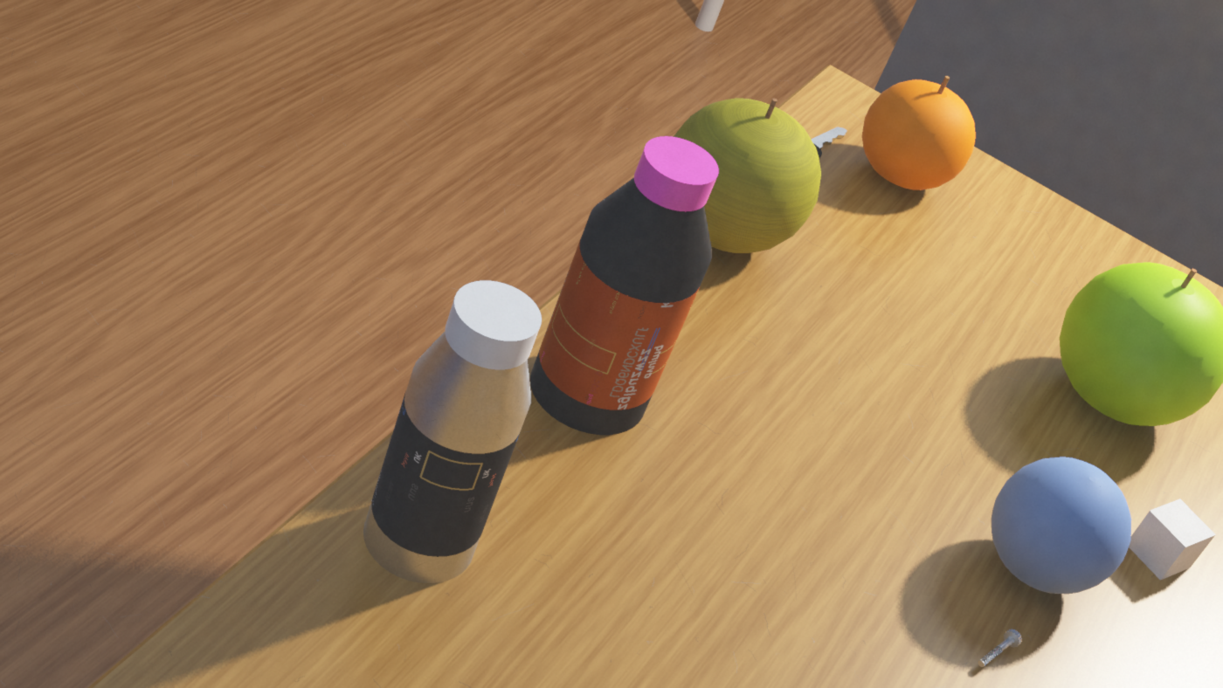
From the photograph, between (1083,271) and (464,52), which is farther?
(464,52)

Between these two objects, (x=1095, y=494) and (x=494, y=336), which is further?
(x=1095, y=494)

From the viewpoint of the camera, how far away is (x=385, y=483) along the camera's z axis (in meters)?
0.62

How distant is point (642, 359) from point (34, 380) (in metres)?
1.12

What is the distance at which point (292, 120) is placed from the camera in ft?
6.90

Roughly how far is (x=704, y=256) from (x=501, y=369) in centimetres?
13.2

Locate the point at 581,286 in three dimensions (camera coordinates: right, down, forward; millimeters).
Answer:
(-12, -23, 685)

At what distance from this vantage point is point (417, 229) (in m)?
2.02

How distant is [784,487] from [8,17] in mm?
1635

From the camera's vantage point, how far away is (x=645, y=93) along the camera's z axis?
2.40 metres

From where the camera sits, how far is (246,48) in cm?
218.8

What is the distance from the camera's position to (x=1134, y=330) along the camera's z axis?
2.612ft

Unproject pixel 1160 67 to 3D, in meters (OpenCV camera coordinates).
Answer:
(0.366, -0.184, 1.158)

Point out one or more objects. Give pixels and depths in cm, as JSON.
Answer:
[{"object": "bolt", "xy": [1009, 640], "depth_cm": 69.7}, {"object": "bottle", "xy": [454, 436], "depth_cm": 58.5}]

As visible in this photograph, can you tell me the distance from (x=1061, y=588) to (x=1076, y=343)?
151 millimetres

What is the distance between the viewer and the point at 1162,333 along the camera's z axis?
793 millimetres

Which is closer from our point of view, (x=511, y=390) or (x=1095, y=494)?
(x=511, y=390)

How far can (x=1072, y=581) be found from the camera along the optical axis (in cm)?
70.4
